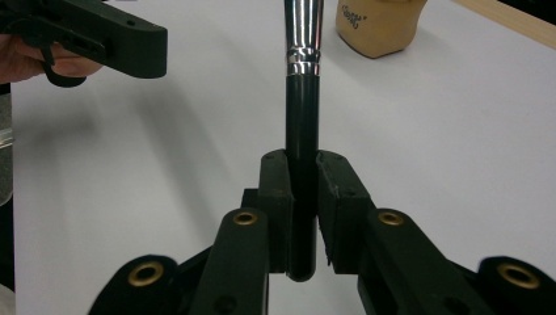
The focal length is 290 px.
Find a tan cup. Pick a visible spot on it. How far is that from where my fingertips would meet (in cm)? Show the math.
Where the fingertips would meet: at (300, 173), depth ≈ 11.2 cm
Tan cup: at (375, 22), depth ≈ 26.0 cm
Ahead = object depth − fingertip depth = 26.0 − 11.2 = 14.8 cm
Right of the fingertips ≈ 8.1 cm
Down from the fingertips ≈ -13.0 cm
Distance = √(ahead² + right² + down²) = √(14.8² + 8.1² + (-13.0)²) = 21.3 cm
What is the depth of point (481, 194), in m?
0.193
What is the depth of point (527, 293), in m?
0.048
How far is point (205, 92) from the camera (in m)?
0.259
